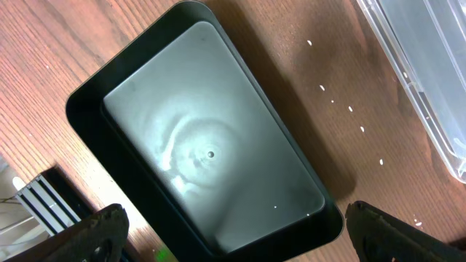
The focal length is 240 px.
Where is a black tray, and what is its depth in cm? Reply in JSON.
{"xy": [175, 121], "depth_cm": 27.0}
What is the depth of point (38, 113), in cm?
29.6
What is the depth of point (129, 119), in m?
0.278
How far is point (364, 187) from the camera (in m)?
0.263
